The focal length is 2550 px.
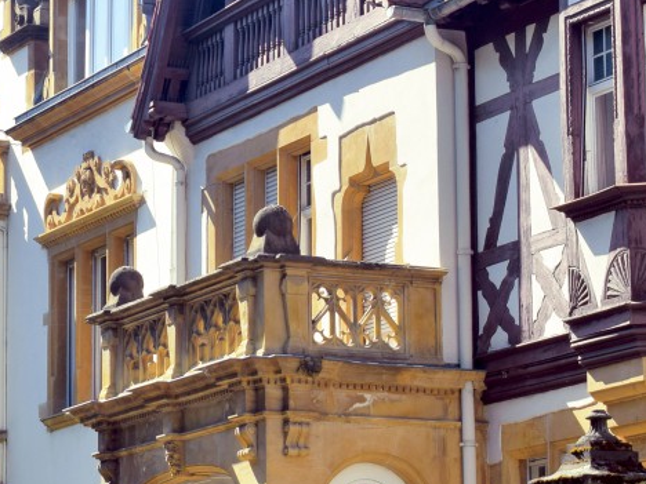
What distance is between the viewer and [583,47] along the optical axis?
72.7ft

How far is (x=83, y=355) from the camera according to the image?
3120 centimetres

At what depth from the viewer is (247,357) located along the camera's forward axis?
23173 millimetres

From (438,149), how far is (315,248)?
101 inches

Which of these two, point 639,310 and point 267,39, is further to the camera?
point 267,39

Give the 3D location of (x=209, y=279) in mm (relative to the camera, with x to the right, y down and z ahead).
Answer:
(-1072, 351, 24033)

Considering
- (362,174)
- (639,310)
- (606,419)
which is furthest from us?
(362,174)

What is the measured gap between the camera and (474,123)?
24370 mm

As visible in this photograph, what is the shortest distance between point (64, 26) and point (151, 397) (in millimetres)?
8867

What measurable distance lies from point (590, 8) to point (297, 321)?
4010mm

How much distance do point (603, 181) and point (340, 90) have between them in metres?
4.91

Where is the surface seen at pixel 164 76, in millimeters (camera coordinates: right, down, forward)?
(-1779, -1868, 28710)

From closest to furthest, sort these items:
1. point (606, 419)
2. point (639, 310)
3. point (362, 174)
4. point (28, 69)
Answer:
point (606, 419), point (639, 310), point (362, 174), point (28, 69)

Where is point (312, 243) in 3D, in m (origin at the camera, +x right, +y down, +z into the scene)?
(-0.11, 0.01, 26.77)

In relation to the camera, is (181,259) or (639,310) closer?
(639,310)

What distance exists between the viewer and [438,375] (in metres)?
23.9

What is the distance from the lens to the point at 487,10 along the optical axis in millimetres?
23913

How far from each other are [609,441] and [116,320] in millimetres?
10296

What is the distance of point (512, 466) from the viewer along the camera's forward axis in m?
23.7

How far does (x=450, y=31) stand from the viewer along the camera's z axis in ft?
79.9

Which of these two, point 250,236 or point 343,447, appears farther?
point 250,236

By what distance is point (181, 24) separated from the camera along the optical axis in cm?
2878

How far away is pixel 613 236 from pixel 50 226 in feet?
40.3
